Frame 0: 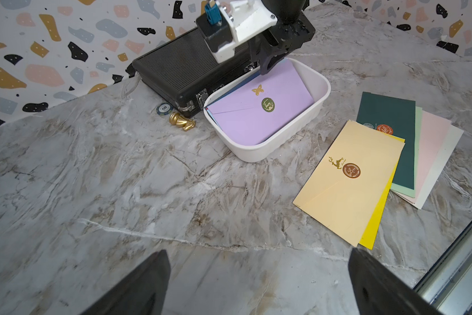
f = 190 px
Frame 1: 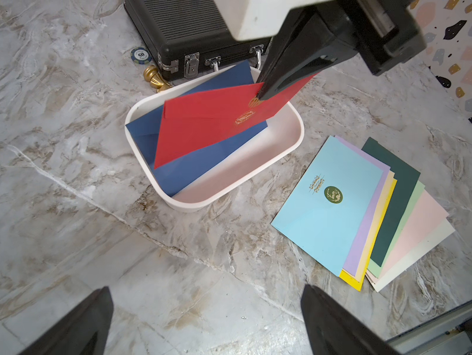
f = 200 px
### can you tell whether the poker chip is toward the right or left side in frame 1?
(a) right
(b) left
(b) left

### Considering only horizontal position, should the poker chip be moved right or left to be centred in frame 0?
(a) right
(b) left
(a) right

